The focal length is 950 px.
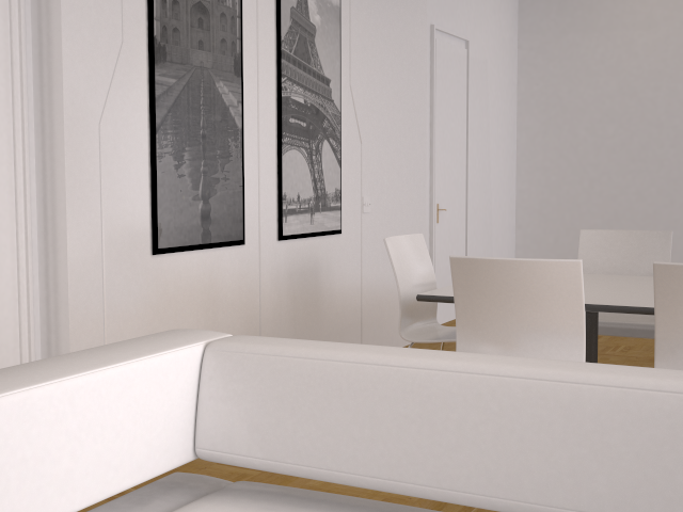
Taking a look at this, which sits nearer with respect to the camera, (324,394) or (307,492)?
(324,394)

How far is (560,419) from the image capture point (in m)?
1.70

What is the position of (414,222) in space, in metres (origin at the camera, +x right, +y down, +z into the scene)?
(0.54, -0.25, 7.07)

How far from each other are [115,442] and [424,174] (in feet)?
18.4

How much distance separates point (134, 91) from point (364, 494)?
1.97 meters

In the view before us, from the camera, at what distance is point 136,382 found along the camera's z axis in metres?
1.85

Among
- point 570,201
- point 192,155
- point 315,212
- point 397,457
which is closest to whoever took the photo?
point 397,457

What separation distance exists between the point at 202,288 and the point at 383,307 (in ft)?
7.31

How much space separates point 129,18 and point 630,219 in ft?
21.7

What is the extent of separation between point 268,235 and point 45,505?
3.59 metres

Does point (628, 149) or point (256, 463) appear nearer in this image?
point (256, 463)

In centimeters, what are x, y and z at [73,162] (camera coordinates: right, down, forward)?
(-109, -38, 376)

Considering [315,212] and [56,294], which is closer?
[56,294]

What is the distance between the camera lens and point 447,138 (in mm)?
8047

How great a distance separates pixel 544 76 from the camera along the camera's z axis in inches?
384

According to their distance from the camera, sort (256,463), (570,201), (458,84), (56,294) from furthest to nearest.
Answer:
(570,201) → (458,84) → (56,294) → (256,463)

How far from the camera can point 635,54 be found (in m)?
9.36

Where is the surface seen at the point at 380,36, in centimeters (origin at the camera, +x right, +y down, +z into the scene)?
(26, -148, 642)

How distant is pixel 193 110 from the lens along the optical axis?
4478 mm

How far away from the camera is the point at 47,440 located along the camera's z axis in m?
1.63

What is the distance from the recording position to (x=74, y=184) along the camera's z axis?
149 inches

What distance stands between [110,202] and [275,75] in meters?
1.56

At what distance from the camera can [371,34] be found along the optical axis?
248 inches
